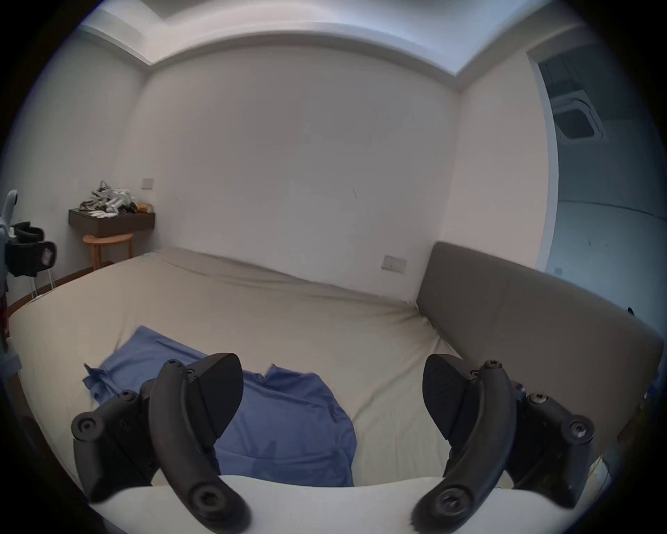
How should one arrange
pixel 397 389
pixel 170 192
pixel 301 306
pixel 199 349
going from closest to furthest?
pixel 199 349
pixel 397 389
pixel 301 306
pixel 170 192

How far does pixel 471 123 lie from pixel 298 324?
5.630 feet

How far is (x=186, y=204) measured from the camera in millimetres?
1192

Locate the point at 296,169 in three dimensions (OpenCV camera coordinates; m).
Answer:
(-0.240, -0.639, 1.175)

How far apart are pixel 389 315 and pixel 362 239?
529 millimetres

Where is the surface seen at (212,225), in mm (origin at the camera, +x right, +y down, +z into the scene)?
(-885, -307, 1242)

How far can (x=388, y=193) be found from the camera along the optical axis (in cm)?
123.0

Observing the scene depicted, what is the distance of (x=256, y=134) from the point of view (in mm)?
1094

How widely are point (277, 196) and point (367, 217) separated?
0.612 metres

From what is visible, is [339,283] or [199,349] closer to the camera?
[199,349]

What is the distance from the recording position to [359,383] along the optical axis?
0.546m

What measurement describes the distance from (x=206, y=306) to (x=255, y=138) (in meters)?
1.122

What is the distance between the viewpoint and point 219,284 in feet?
3.042

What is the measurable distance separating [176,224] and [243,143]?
32.12 inches

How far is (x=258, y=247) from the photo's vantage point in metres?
1.295

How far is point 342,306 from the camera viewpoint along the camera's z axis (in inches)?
42.40

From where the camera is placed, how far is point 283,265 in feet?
4.367

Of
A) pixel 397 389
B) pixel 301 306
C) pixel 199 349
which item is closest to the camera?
pixel 199 349

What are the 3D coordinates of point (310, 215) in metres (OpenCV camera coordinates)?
(-0.154, -0.339, 1.254)

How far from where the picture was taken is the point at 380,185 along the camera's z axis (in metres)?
1.215

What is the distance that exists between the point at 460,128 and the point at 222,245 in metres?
2.030

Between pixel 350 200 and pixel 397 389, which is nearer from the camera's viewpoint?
pixel 397 389

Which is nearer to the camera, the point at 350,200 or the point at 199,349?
the point at 199,349
